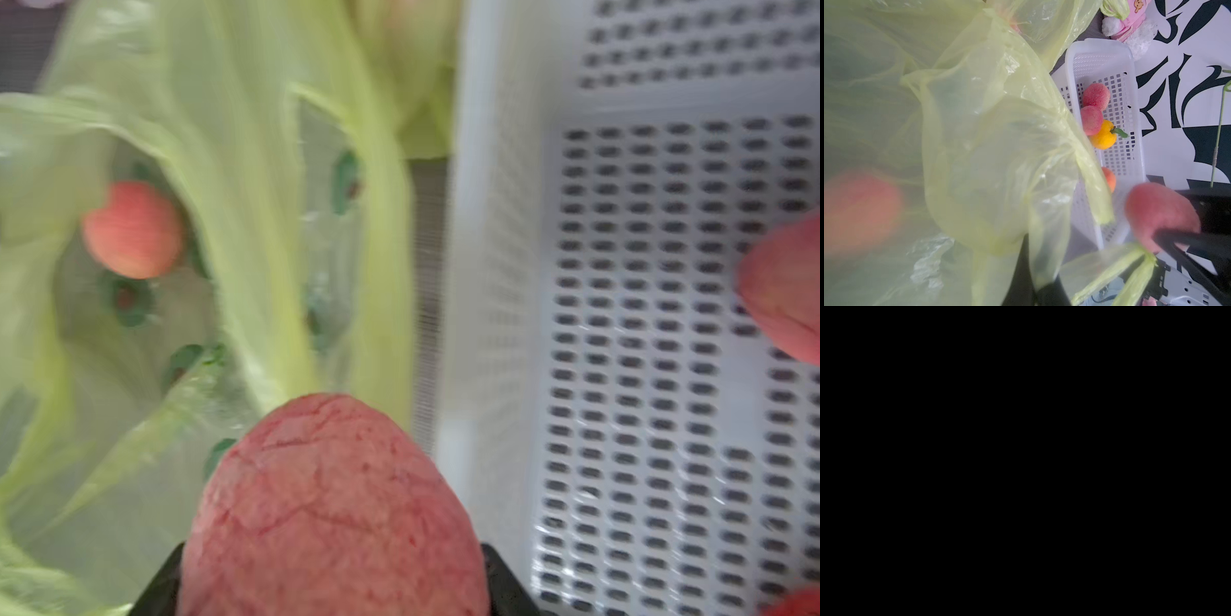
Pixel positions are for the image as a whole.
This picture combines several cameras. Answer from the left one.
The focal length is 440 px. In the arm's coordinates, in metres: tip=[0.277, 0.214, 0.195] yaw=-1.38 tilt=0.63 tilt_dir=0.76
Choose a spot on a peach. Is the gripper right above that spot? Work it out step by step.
Peach: at (335, 530)
Spot straight below the gripper: (351, 566)
Offset right in the image ~ 0.008 m, ignoring height (the point only appears left of the landing spot because of the viewpoint)
Offset up in the image ~ 0.018 m
Image right, in the arm's axes = (cos(yaw), sin(yaw)) = (cos(-1.38), sin(-1.38)) = (0.190, -0.982)
Image up, in the arm's axes = (-sin(yaw), cos(yaw)) = (0.982, 0.190)
Move = offset right * image right + offset up * image up = 0.008 * (0.190, -0.982) + 0.018 * (0.982, 0.190) = (0.019, -0.004) m
Target = tip + move = (0.277, 0.214) + (0.019, -0.004) = (0.296, 0.210) m
Length of the move = sqrt(0.019**2 + (-0.004)**2) = 0.019 m
Lined up (within 0.02 m)? 0.019 < 0.02, so yes
